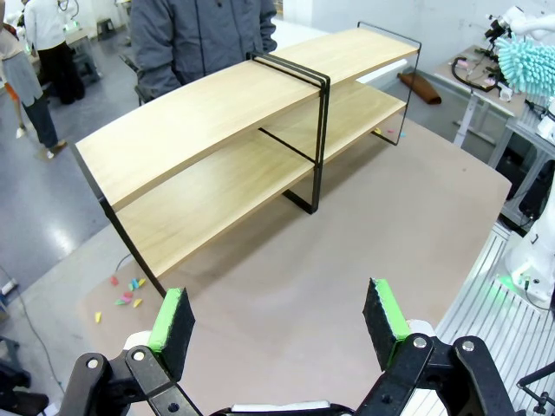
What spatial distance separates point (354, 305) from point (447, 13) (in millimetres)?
3372

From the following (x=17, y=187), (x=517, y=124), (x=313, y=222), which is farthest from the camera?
(x=17, y=187)

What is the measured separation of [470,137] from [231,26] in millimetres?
2555

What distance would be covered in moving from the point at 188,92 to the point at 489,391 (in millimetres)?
581

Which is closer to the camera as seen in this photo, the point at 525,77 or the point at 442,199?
the point at 525,77

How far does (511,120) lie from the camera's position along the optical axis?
1420 mm

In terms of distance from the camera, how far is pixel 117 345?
559 mm

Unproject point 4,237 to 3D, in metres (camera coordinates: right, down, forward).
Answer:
(-1.985, 0.185, 1.667)

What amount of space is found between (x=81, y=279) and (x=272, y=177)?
1454mm

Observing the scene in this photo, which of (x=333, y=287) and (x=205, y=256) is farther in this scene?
(x=205, y=256)

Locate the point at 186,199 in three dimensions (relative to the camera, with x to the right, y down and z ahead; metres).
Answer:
(-0.178, -0.025, 0.601)

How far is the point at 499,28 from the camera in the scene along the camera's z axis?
121.4cm

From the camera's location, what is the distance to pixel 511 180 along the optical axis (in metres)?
1.81

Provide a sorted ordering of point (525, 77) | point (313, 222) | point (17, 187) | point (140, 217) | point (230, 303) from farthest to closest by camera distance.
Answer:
point (17, 187) → point (313, 222) → point (230, 303) → point (140, 217) → point (525, 77)

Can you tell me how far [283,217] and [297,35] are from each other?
1481 millimetres

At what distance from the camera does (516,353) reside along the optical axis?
63.0 centimetres

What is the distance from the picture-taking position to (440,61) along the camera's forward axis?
9.579ft

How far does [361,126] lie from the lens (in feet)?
2.48

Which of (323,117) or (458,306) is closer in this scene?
(323,117)

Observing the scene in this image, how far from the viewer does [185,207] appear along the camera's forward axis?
1.929 ft

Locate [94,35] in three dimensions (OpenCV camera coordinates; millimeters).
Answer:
(-2454, -2376, 3256)

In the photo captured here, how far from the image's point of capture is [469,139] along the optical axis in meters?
2.50

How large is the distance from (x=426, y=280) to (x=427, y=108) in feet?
8.81
